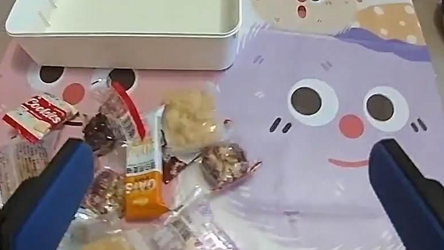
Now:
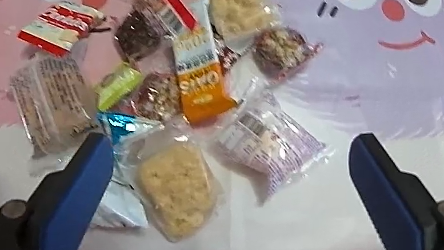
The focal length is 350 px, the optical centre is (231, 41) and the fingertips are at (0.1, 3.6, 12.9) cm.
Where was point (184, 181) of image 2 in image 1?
out of view
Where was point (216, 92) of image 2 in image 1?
[152, 197]
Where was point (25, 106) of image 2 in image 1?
[1, 178]
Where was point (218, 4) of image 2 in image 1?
[170, 116]
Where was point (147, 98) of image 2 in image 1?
[97, 192]
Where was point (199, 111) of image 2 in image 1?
[137, 210]
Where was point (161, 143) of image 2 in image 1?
[101, 232]
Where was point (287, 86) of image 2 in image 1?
[228, 196]
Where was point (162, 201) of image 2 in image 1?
out of view
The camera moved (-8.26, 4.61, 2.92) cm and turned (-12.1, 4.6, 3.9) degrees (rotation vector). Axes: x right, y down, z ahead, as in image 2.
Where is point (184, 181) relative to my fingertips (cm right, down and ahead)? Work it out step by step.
Same point in image 1: out of view, so can't triangulate
Estimated depth ≈ 26.8 cm
Right of the camera ≈ -3.8 cm
Down from the camera ≈ 11.4 cm
Offset = (right, down, depth) - fingertips = (-3.8, 11.4, 26.8) - (0.1, 3.6, 12.9) = (-3.9, 7.8, 13.9) cm
Between the fingers? no
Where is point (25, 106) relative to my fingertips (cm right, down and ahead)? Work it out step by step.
Same point in image 1: (1, 178)
Lens distortion: too large to triangulate
Estimated depth ≈ 29.5 cm
Right of the camera ≈ -20.1 cm
Down from the camera ≈ 6.3 cm
Offset = (right, down, depth) - fingertips = (-20.1, 6.3, 29.5) - (0.1, 3.6, 12.9) = (-20.2, 2.7, 16.6) cm
Between the fingers? no
